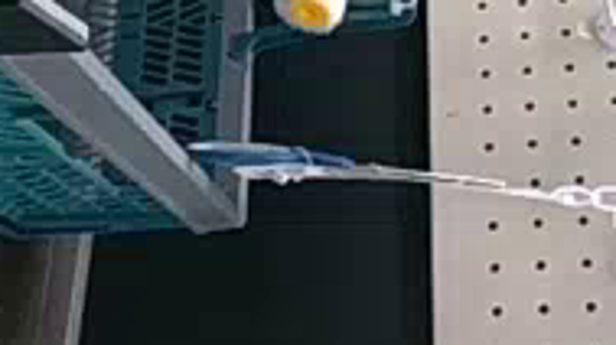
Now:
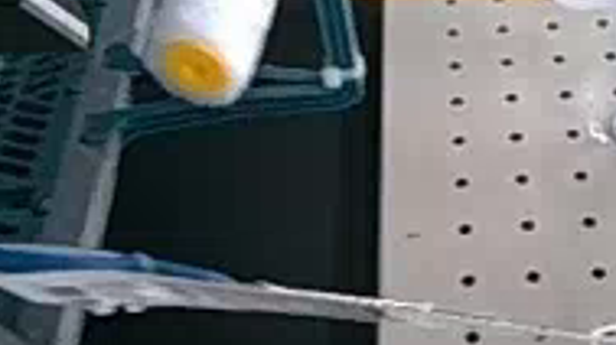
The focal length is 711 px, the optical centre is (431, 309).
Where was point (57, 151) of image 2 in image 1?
[215, 64]
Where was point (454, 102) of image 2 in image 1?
[480, 7]
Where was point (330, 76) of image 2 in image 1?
[394, 6]
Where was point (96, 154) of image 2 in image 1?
[240, 66]
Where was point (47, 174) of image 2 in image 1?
[211, 81]
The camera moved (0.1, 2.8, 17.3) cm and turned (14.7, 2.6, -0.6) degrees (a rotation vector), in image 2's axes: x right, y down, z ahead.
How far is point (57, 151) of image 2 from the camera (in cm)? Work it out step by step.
In image 1: (215, 64)
Lens distortion: small
Corrected for the turn = (215, 64) rotated by (-14.7, -2.6, 0.6) degrees = (193, 251)
Shift in x = 193 - 57 = 136 px
Pixels from centre = 193 - 431 = -238 px
Depth = (focal length * move right - pixels from centre * move ahead) / shift = (711 * 0.1 - (-238) * 17.3) / 136 = (71.1 - (-4117.4)) / 136 = 4188.5 / 136 = 30.8 cm
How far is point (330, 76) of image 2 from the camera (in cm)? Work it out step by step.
In image 1: (394, 6)
Lens distortion: small
Corrected for the turn = (394, 6) rotated by (-14.7, -2.6, 0.6) degrees = (367, 203)
Shift in y = 203 - 76 = 127 px
Pixels from centre = 203 - 309 = -106 px
Depth = (focal length * move down - pixels from centre * move ahead) / shift = (711 * 2.8 - (-106) * 17.3) / 127 = (1990.8 - (-1833.8)) / 127 = 3824.6 / 127 = 30.1 cm
